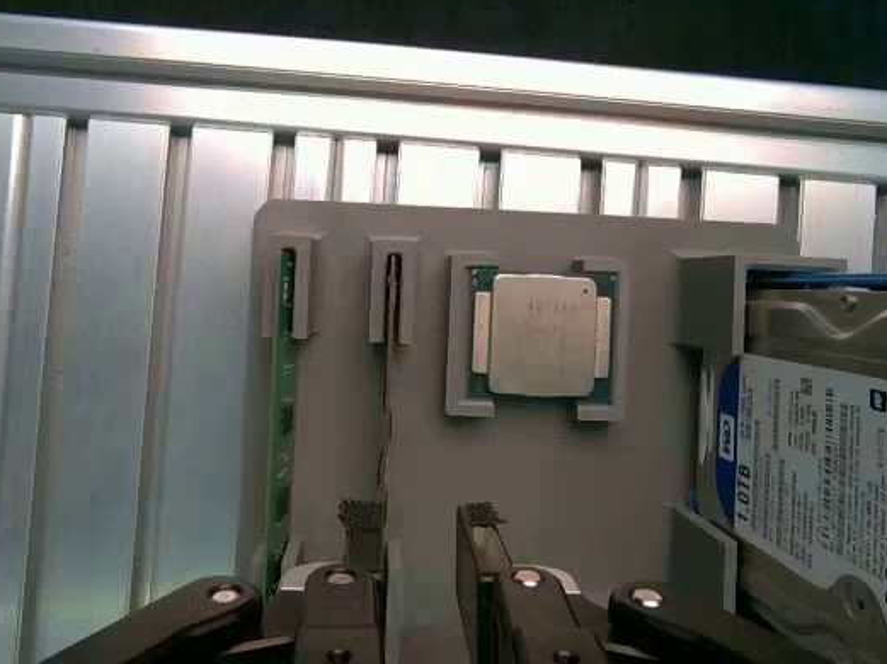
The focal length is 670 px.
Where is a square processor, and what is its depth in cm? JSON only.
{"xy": [543, 336], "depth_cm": 23.7}
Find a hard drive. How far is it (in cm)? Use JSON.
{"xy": [819, 458], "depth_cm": 17.9}
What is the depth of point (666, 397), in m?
0.25
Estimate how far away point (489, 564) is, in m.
0.12
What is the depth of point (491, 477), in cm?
24.7
